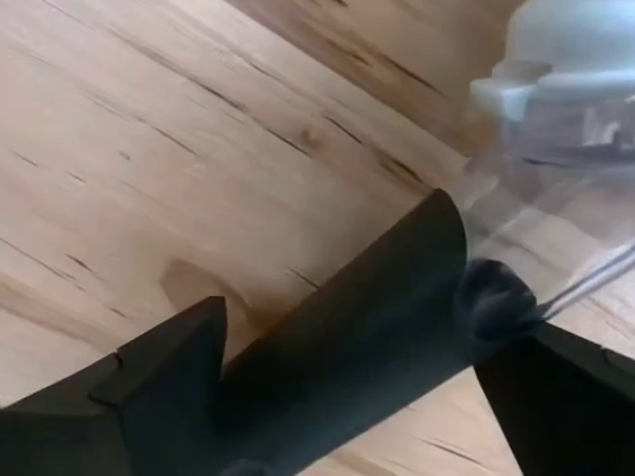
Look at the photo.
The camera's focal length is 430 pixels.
(1) Which one's nearer, the surface at (416,69) or the surface at (130,402)? Reply in plain English.
Solution: Of the surface at (416,69) and the surface at (130,402), nearest the camera position is the surface at (130,402).
(2) Estimate the camera's range to the brush handle seen at (344,317). I need it in inches. Reply in plain English.
Solution: The photo places the brush handle seen at (344,317) at a depth of 3.6 inches.
(3) Which of these is closer to the viewer: the surface at (401,399) or the surface at (558,413)? Reply in plain English.
Solution: Out of the surface at (401,399) and the surface at (558,413), closest to the camera is the surface at (558,413).
(4) If you measured from the camera, would the surface at (566,52) or the surface at (253,261) be closer? Reply in plain English.
Solution: Comparing the surface at (566,52) with the surface at (253,261), the nearer to the camera is the surface at (566,52).
(5) Please report the distance between the lens and the surface at (533,148). I need it in inches. Reply in plain English.
Solution: In camera coordinates, the surface at (533,148) has a depth of 3.1 inches.
(6) The surface at (401,399) and the brush handle seen at (344,317): distance (inches)? Reply in plain English.
Solution: distance from the surface at (401,399) to the brush handle seen at (344,317) is roughly 0.9 inches
(7) Tell me how far it is between the surface at (566,52) and the surface at (416,69). I need it in inches. Reply in plain English.
Solution: A straight line from the surface at (566,52) to the surface at (416,69) would be 1.2 inches long.
(8) How far is it from the surface at (558,413) over to the surface at (533,148) (inches)? Reply in plain English.
Solution: The surface at (558,413) and the surface at (533,148) are 1.9 inches apart.
